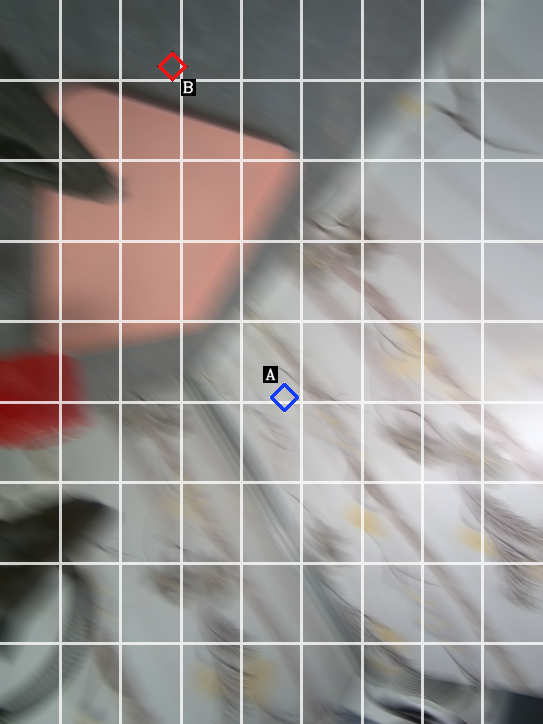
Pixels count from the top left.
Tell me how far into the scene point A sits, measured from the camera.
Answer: Approximately 819 mm.
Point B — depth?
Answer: Looks like 242 mm.
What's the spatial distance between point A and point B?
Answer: My estimate is 680 mm.
